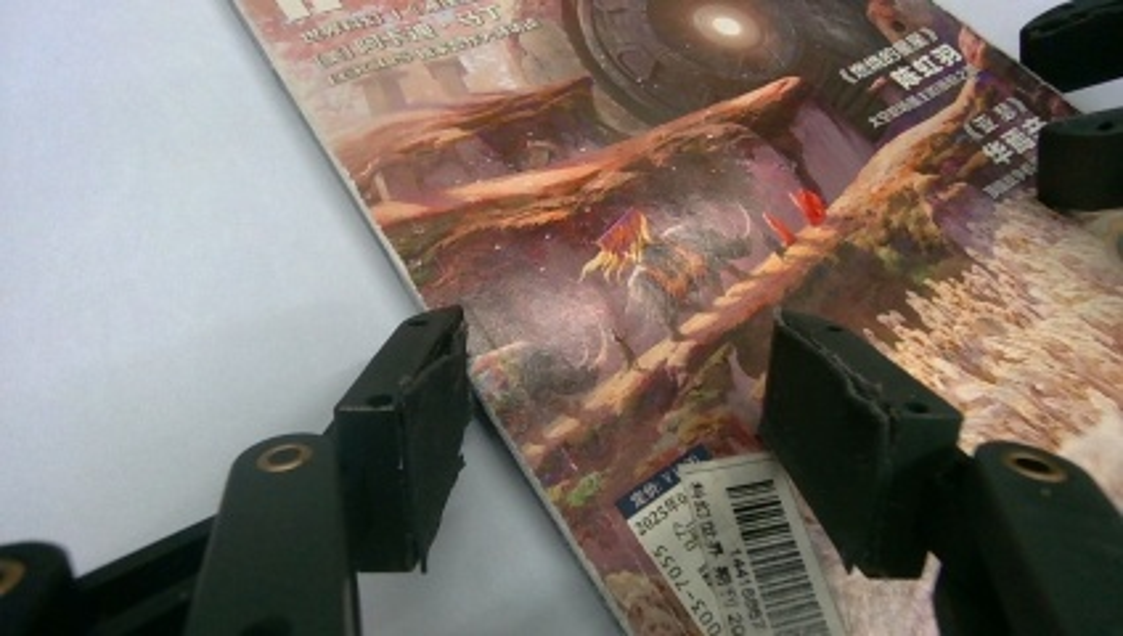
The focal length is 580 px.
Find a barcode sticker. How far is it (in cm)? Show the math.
Pixel: (772, 544)
Opposite edges: (710, 569), (806, 532)
Size in the image = √((806 - 710)² + (569 - 532)²) = 103 px
True size ≈ 1.5 cm
Depth = focal length × true size / size in the image = 580 × 1.5 / 103 = 8.4 cm
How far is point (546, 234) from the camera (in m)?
0.11
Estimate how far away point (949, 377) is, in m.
0.10
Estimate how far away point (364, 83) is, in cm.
14.4
